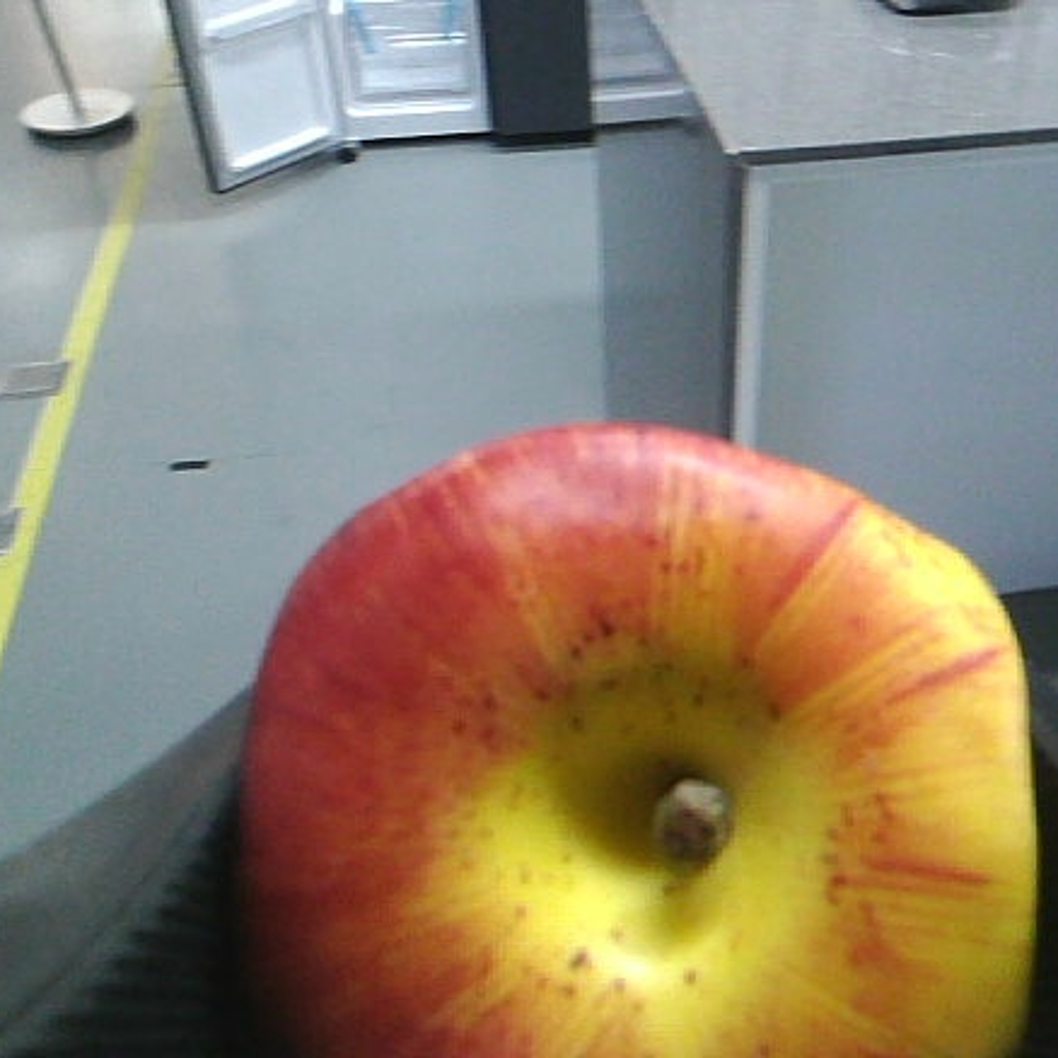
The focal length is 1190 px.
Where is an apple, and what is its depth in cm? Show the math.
Location: (641, 745)
Edge pixels: (247, 740), (1027, 740)
Size in pixels = 1027 - 247 = 780 px
True size ≈ 6.1 cm
Distance = focal length × true size / size in pixels = 1190 × 6.1 / 780 = 9.3 cm
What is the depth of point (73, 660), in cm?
175.0
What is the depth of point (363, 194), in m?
2.93
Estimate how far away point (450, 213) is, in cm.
285.0
